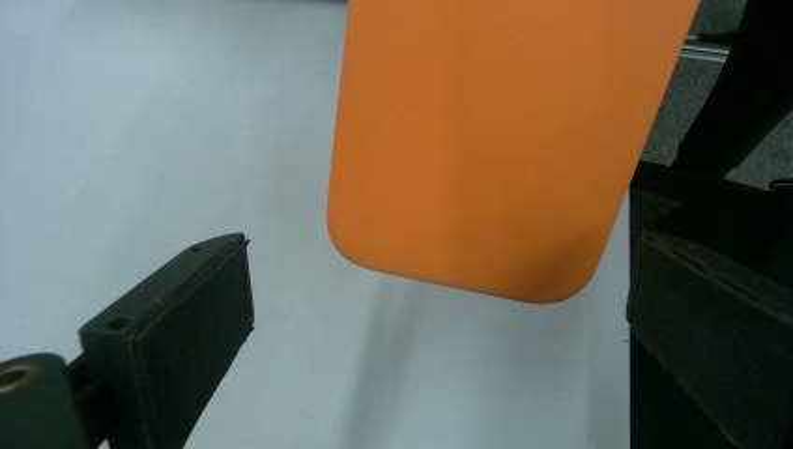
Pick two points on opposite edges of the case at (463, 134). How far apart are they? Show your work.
True span ≈ 6.7 cm
Edge pixels: (337, 121), (640, 154)
Span in pixels = √((640 - 337)² + (154 - 121)²) = 305 px
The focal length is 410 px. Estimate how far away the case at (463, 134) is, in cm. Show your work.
Distance from the camera = focal length · true span / span in pixels = 410 · 6.7 / 305 = 9.0 cm
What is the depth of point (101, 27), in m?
0.270
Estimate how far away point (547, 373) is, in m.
0.171
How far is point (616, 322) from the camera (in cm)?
17.9
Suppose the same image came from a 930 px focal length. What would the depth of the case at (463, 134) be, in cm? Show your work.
Distance from the camera = focal length · true span / span in pixels = 930 · 6.7 / 305 = 20.4 cm
